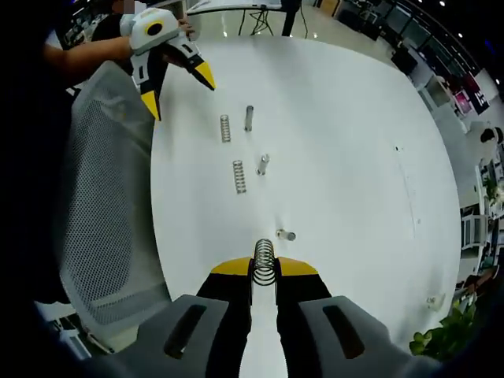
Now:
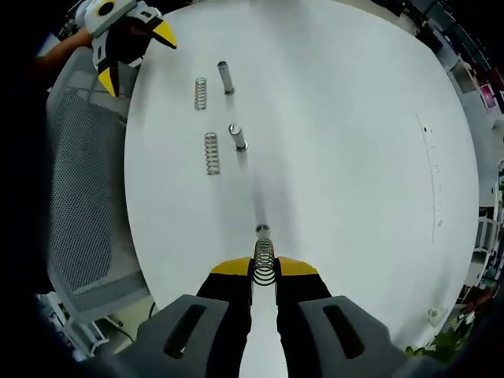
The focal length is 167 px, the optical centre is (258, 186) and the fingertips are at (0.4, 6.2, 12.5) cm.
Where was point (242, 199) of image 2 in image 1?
[264, 213]
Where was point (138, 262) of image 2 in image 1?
[162, 274]
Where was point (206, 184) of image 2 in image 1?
[235, 201]
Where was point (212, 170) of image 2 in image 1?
[241, 189]
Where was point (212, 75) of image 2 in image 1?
[232, 112]
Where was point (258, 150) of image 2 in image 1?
[273, 174]
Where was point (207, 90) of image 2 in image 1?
[229, 125]
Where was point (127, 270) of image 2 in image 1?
[150, 281]
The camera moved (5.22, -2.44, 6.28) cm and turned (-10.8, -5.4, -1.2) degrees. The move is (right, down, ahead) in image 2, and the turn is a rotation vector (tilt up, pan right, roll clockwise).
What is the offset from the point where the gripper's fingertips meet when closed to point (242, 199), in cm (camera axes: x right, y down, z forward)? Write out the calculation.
Match in image 1: (264, 213)
Lens distortion: small
Corrected for the turn = (264, 213) rotated by (10.8, 5.4, 1.2) degrees = (279, 182)
Shift in x = 279 − 242 = 37 px
Pixels from centre = 279 − 258 = 21 px
Depth = (focal length × move right − pixels from centre × move ahead) ÷ shift = (167 × 5.22 − 21 × 6.28) ÷ 37 = (871.74 − 131.88) ÷ 37 = 739.86 ÷ 37 = 20.0 cm
Right of the camera = (x − centre x) × depth ÷ focal length = (242 − 258) × 20.0 ÷ 167 = -1.9 cm
Down from the camera = (y − centre y) × depth ÷ focal length = (199 − 186) × 20.0 ÷ 167 = 1.6 cm
From the fingertips = (right, down, depth) − fingertips = (-1.9, 1.6, 20.0) − (0.4, 6.2, 12.5) = (-2.3, -4.6, 7.5) cm
Between the fingers? no
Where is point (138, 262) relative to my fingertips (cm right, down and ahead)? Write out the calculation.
Match in image 1: (162, 274)
Lens distortion: too large to triangulate
Depth by eye ≈ 21.0 cm
Right of the camera ≈ -20.7 cm
Down from the camera ≈ 13.1 cm
From the fingertips = (right, down, depth) − fingertips = (-20.7, 13.1, 21.0) − (0.4, 6.2, 12.5) = (-21.1, 6.9, 8.5) cm
Between the fingers? no
